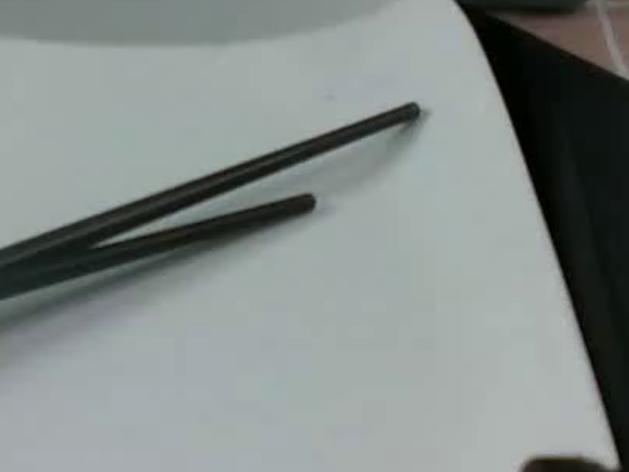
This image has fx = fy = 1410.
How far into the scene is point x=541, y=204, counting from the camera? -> About 37.1cm.
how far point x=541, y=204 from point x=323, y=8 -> About 8.7cm.
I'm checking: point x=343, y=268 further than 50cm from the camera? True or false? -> False.
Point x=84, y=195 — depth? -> About 34.5cm.
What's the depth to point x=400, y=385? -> About 31.1cm.
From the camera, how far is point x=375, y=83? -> About 39.1cm.
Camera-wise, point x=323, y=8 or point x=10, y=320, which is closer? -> Point x=10, y=320.
